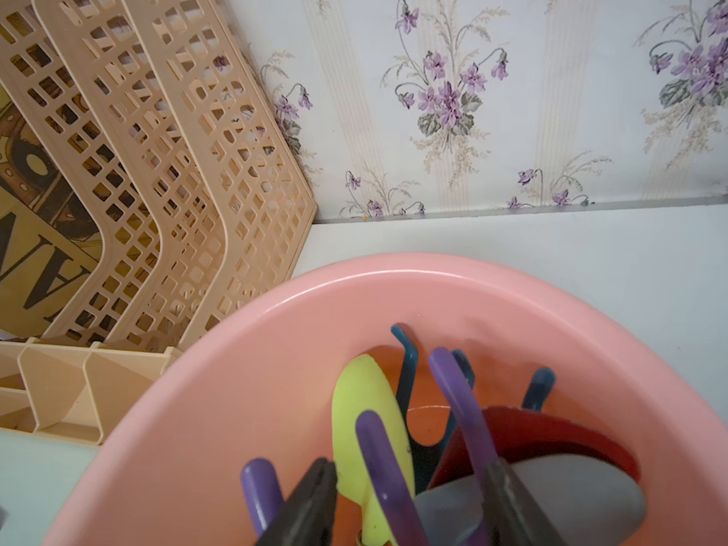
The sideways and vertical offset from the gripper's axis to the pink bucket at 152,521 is 9.8 centimeters to the left and 4.6 centimeters down.
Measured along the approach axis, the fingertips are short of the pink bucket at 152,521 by 1.4 centimeters.
